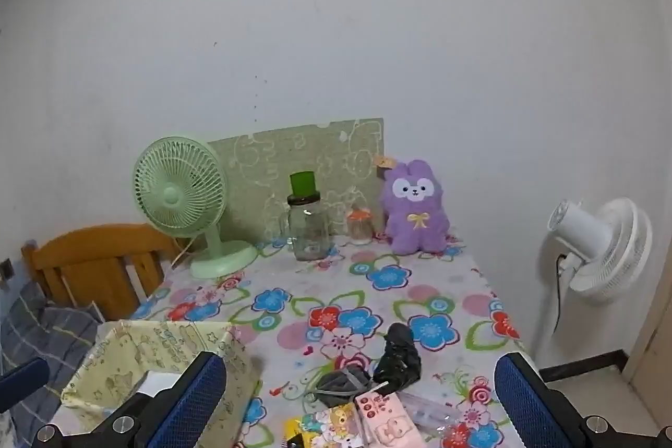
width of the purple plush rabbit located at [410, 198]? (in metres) 0.122
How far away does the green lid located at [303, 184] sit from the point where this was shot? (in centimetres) 64.1
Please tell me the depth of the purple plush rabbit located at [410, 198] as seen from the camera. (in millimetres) 671
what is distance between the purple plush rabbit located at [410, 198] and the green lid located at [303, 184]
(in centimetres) 22.7
